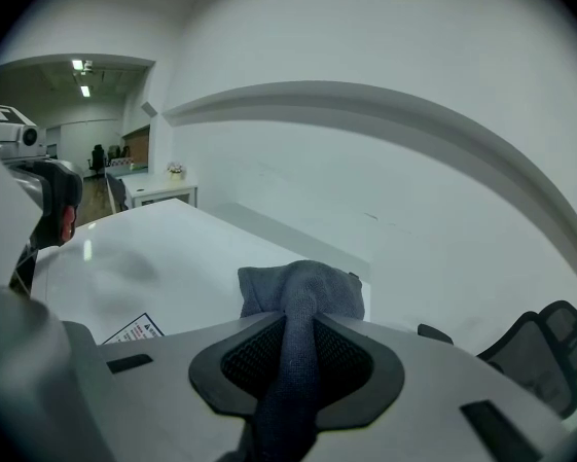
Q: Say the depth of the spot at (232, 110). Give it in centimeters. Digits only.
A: 94.4
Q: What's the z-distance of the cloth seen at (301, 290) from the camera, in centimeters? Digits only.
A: 11.3
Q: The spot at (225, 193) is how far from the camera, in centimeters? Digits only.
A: 118.6
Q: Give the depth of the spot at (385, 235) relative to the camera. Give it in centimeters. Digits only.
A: 66.3
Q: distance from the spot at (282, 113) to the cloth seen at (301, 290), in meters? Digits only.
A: 0.973
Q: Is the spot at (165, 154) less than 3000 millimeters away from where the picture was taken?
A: Yes.
